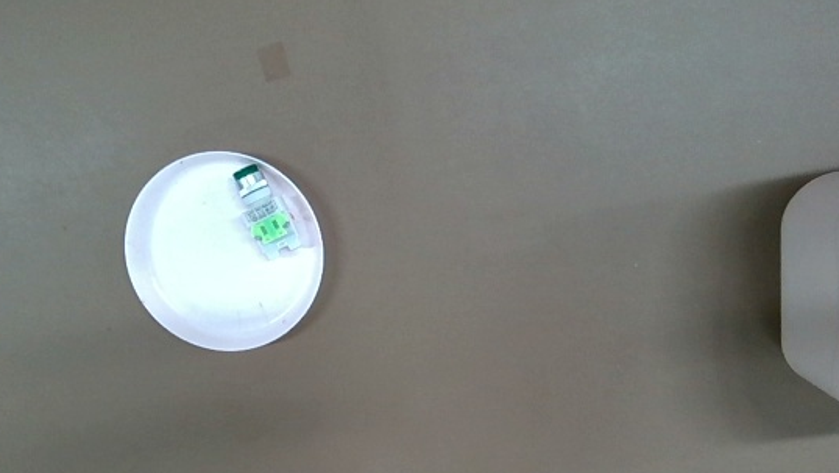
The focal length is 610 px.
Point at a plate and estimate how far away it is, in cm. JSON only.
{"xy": [205, 278], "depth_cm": 57.8}
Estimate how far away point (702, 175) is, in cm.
54.7
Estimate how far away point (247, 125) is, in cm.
54.7
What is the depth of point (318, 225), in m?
0.565
